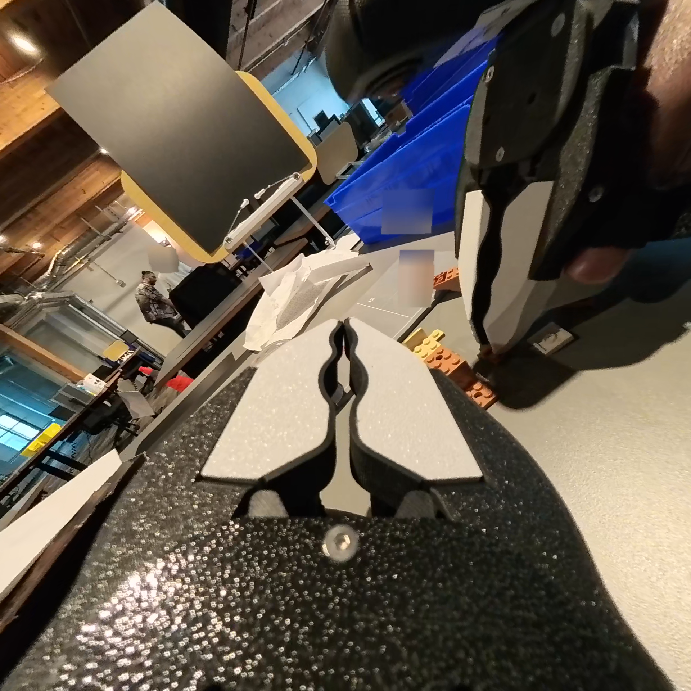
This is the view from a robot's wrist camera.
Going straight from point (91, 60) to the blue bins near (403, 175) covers 69.5 cm.
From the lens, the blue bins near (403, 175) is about 34.7 cm away.
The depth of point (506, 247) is 14.7 cm.
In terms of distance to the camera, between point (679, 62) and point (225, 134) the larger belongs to point (225, 134).
